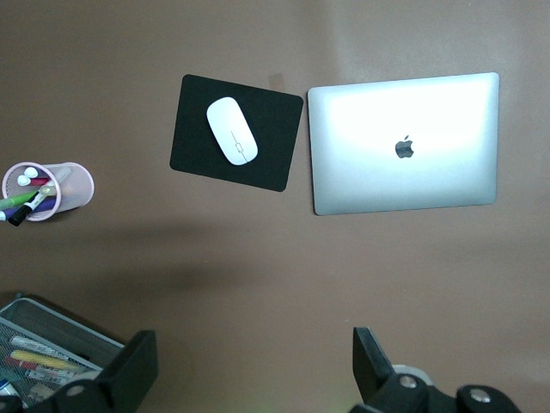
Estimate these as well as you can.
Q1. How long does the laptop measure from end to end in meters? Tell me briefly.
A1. Probably 0.301 m.

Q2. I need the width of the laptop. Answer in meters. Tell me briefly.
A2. 0.208 m wide.

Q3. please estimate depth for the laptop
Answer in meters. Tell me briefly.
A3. Estimated at 0.546 m.

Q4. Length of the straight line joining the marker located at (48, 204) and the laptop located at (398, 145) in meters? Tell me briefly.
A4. Just about 0.566 m.

